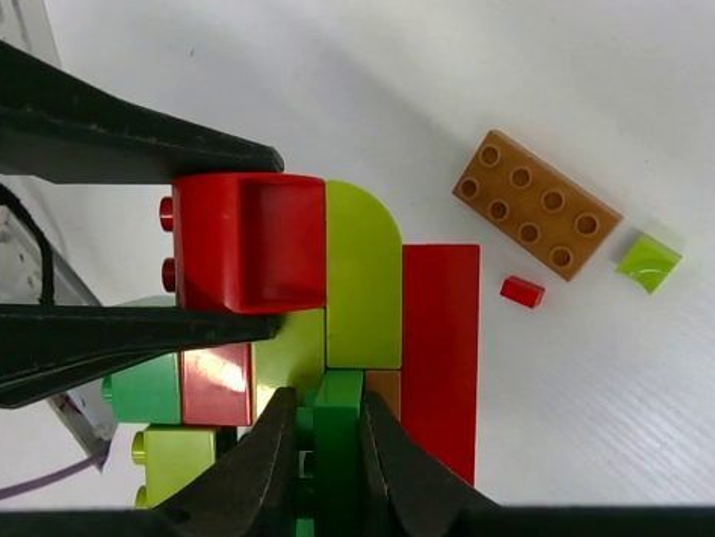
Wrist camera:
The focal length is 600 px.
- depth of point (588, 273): 0.245 m
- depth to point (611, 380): 0.246 m
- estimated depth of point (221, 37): 0.338 m
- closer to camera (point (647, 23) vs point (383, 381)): point (383, 381)
